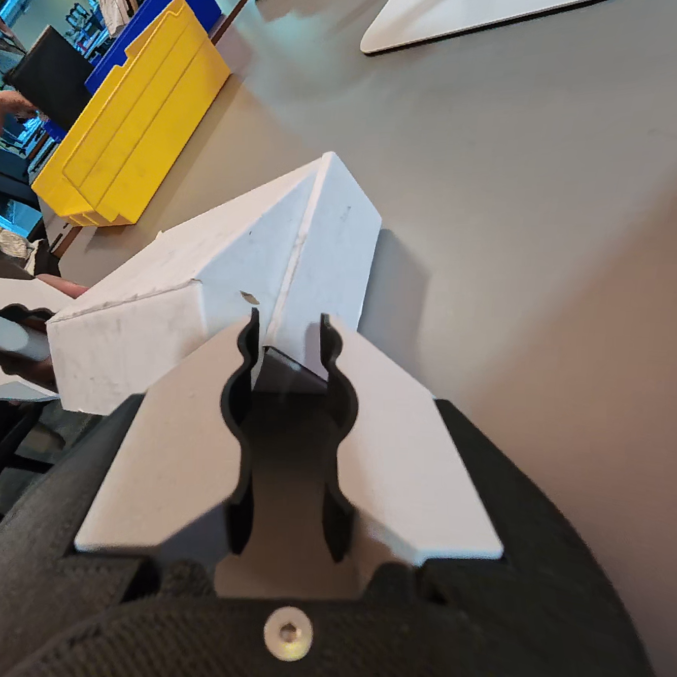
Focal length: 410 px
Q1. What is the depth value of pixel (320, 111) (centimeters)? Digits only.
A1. 35.5

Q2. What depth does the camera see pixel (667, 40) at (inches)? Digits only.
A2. 7.6

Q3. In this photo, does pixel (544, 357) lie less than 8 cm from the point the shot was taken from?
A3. no

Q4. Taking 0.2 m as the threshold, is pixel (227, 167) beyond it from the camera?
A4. yes

